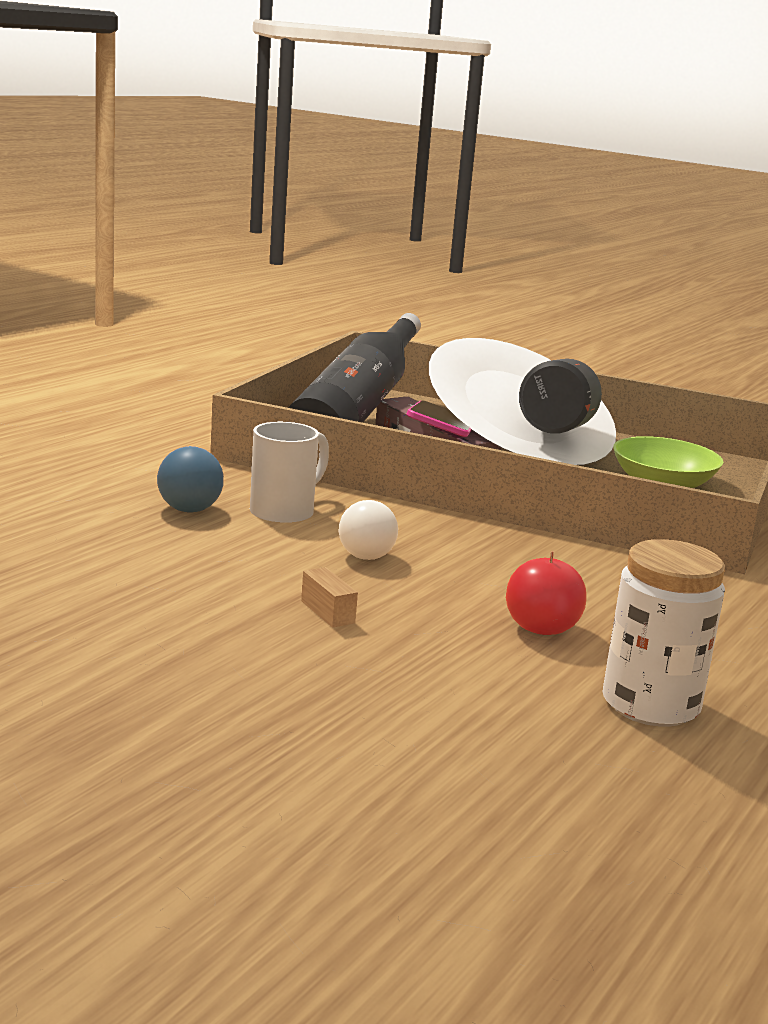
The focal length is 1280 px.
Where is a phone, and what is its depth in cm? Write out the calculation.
Position in the image: (438, 418)
Edges: (412, 407), (470, 428)
Apparent size = √((470 − 412)² + (428 − 407)²) = 62 px
Physical size ≈ 7.1 cm
Depth = focal length × physical size ÷ apparent size = 1280 × 7.1 ÷ 62 = 146.6 cm
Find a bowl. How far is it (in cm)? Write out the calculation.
Position in the image: (667, 458)
Edges: (614, 450), (718, 470)
Apparent size = √((718 − 614)² + (470 − 450)²) = 106 px
Physical size ≈ 12.7 cm
Depth = focal length × physical size ÷ apparent size = 1280 × 12.7 ÷ 106 = 153.4 cm
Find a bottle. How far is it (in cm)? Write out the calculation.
Position in the image: (361, 374)
Edges: (342, 352), (385, 394)
Apparent size = √((385 − 342)² + (394 − 352)²) = 60 px
Physical size ≈ 7.2 cm
Depth = focal length × physical size ÷ apparent size = 1280 × 7.2 ÷ 60 = 153.6 cm
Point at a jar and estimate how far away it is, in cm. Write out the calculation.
Position in the image: (664, 632)
Edges: (649, 724), (679, 541)
Apparent size = √((679 − 649)² + (724 − 541)²) = 185 px
Physical size ≈ 14.1 cm
Depth = focal length × physical size ÷ apparent size = 1280 × 14.1 ÷ 185 = 97.6 cm
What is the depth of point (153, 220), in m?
2.996
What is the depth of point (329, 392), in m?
1.457
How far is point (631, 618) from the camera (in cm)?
94.9
